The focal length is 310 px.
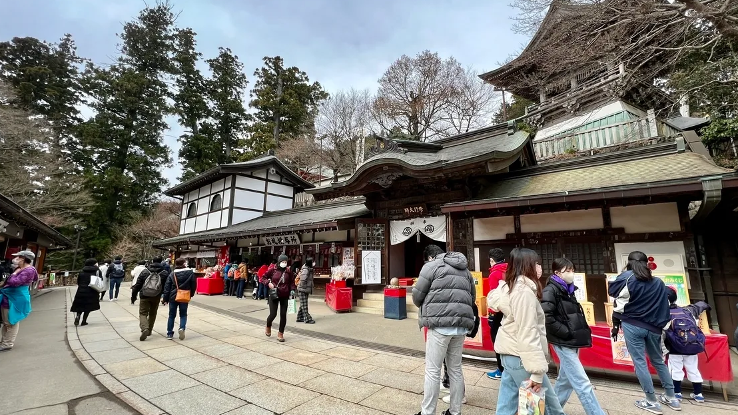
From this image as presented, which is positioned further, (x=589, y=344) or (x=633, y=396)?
(x=633, y=396)

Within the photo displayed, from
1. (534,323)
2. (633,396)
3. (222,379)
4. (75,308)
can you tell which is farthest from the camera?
(75,308)

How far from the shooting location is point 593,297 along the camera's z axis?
6.70m

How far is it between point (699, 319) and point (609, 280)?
132 cm

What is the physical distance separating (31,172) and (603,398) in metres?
25.4

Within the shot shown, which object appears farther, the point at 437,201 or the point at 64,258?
the point at 64,258

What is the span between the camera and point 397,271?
11.2m

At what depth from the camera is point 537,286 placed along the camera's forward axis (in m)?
2.65

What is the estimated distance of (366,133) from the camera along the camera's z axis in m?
25.1

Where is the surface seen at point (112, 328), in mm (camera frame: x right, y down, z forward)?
(-6300, 2976, 7933)

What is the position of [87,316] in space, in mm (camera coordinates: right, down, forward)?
(-7495, 2908, 8635)

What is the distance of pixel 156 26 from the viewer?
34570mm

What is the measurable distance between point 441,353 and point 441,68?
23.6 metres

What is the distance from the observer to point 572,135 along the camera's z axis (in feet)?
36.2

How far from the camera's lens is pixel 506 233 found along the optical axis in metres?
7.81

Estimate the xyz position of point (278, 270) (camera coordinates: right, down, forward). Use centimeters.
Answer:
(-182, 129, 644)

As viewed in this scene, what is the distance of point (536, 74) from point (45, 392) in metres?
20.9

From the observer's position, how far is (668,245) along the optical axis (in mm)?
6009

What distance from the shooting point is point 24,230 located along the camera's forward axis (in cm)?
1274

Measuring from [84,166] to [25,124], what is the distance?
45.3 feet

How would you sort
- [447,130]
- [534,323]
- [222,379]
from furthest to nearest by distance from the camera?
[447,130] → [222,379] → [534,323]

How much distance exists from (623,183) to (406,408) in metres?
6.16

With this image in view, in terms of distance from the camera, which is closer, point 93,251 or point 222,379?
point 222,379
